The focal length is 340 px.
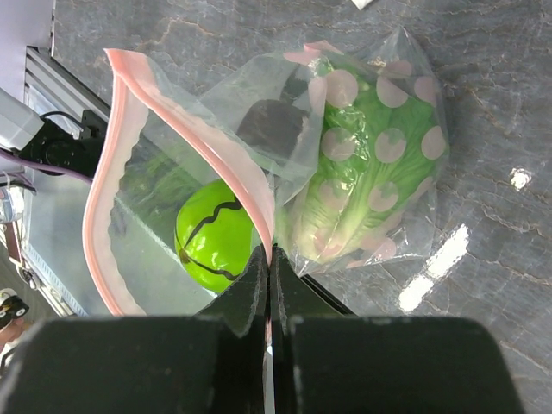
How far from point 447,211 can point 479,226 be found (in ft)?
0.10

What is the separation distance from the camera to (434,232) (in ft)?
1.06

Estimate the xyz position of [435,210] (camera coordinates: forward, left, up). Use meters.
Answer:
(0.318, -0.153, -0.003)

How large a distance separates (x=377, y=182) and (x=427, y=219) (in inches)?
5.11

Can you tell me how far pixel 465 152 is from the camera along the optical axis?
11.56 inches

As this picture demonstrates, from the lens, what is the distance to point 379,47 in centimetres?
31.1

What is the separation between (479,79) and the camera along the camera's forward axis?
0.907 ft

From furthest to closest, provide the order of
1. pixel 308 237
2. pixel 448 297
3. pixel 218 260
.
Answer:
1. pixel 448 297
2. pixel 308 237
3. pixel 218 260

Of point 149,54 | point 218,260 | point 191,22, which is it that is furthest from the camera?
point 149,54

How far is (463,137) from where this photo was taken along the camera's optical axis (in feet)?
0.96

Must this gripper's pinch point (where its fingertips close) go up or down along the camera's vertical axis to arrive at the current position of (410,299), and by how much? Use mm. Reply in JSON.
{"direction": "down", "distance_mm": 75}

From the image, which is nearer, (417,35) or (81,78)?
(417,35)

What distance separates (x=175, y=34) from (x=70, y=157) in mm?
223

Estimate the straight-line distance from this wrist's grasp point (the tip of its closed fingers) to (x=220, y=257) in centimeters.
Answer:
6.6

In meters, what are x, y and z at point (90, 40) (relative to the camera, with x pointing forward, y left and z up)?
(0.536, 0.296, 0.268)

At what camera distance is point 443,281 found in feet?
1.08

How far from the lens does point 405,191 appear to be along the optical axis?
0.24m

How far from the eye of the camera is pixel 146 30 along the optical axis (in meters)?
0.47

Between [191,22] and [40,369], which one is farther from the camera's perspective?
[191,22]

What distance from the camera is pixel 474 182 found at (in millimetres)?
296

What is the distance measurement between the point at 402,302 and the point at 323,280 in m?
0.09

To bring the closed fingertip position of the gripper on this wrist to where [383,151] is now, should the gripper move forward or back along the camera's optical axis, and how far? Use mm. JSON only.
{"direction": "forward", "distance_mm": 67}

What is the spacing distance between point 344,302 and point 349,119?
25.1cm

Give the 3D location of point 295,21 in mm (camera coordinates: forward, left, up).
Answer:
(348, -22, 194)

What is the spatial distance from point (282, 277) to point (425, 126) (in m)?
0.18

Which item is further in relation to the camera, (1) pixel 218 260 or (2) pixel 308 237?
(2) pixel 308 237

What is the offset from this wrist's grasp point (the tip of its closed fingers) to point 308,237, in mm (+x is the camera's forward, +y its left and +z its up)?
(89, -26, 0)
